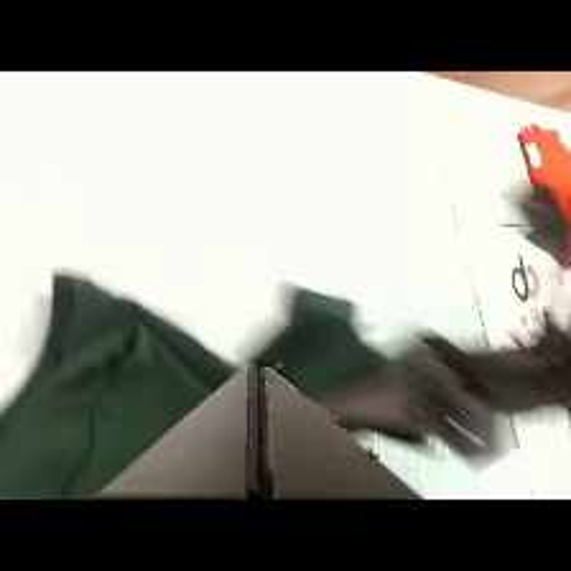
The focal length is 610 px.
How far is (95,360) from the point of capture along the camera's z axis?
0.451 meters

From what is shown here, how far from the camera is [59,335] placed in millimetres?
441

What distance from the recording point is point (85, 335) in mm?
452

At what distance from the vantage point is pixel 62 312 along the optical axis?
0.448 m

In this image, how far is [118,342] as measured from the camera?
1.530ft

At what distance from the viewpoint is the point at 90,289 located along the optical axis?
47.2 cm

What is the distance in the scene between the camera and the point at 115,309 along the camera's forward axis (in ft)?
1.561

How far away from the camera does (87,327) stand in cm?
45.5
